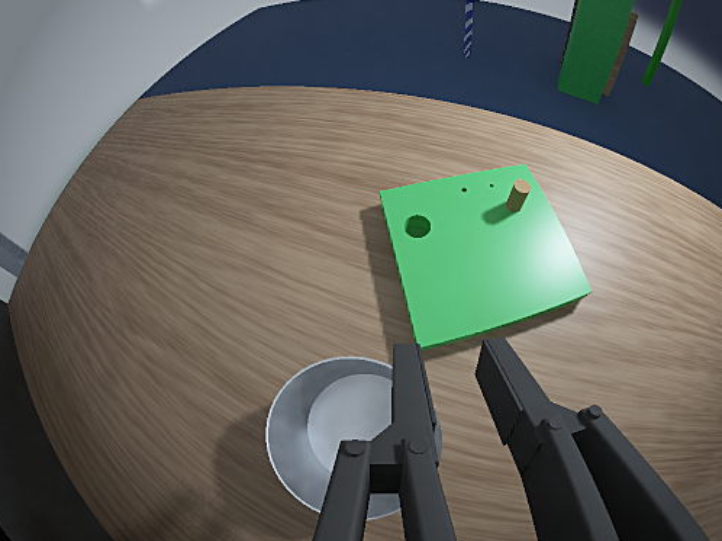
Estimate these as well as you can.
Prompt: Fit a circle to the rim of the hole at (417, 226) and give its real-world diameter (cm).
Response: about 2.7cm

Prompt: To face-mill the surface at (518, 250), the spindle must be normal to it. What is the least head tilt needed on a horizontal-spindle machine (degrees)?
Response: about 90 degrees

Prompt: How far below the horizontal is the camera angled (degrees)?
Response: about 65 degrees

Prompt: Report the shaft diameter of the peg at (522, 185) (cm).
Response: about 1.8cm

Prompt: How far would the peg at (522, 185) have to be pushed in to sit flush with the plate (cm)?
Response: about 3.4cm

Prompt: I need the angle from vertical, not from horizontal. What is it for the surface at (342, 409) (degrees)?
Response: about 90 degrees

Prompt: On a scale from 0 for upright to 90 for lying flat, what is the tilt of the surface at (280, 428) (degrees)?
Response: about 3 degrees

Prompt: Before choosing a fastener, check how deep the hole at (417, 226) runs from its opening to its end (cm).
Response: about 2.0cm

